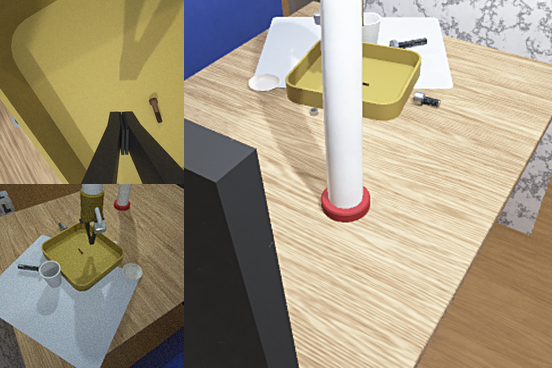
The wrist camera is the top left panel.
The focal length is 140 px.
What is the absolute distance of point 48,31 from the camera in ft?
0.50

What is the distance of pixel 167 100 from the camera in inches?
6.05

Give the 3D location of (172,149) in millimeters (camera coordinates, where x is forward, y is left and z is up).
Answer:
(167, -105, -76)

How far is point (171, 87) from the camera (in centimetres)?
15.0

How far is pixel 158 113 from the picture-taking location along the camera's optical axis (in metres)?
0.15

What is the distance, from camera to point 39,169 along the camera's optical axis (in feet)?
0.64

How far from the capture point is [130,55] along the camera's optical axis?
0.15 m

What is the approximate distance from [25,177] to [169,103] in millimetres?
215

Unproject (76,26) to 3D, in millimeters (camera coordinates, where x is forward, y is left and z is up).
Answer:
(147, 15, 69)

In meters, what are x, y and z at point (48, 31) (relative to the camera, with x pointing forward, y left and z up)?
(0.151, 0.045, 0.064)

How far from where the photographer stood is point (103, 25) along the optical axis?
0.471 ft

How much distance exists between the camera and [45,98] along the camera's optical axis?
0.17 m

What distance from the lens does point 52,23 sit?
14.9 centimetres
